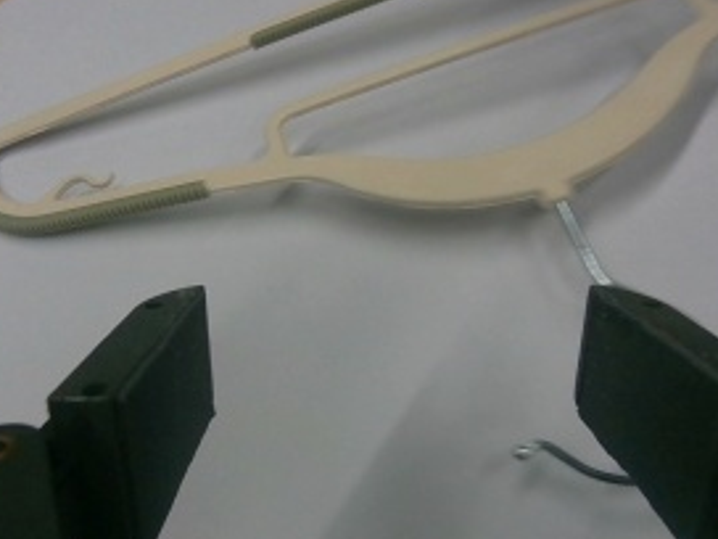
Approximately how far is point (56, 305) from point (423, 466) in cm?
13.7

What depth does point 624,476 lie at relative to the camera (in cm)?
13.5

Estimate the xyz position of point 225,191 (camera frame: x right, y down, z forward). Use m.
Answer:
(-0.049, -0.028, 0.208)

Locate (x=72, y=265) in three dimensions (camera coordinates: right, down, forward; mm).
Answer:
(-104, -1, 205)

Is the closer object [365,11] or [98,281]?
[98,281]

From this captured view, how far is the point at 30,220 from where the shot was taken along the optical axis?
21.7cm

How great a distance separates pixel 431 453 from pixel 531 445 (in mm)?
25

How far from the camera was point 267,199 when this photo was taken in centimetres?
20.6

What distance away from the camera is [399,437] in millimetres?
151

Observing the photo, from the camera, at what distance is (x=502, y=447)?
14.5cm

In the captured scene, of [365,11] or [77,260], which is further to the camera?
[365,11]

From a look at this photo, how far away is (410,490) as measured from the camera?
0.468 feet

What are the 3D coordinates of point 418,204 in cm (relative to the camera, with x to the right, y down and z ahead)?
(1.9, -2.1, 18.9)

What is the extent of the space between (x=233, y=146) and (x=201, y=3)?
0.368 ft

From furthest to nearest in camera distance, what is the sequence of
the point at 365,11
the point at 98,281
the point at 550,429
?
the point at 365,11 > the point at 98,281 > the point at 550,429

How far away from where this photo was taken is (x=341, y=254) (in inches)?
7.36

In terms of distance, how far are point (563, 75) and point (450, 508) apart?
160 mm

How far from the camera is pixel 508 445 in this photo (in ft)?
0.48

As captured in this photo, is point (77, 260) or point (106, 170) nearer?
point (77, 260)

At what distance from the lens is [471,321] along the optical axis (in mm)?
166

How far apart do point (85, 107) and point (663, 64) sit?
0.758 ft

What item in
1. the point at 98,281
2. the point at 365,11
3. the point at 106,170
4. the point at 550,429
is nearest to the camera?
the point at 550,429

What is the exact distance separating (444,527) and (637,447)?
65 millimetres
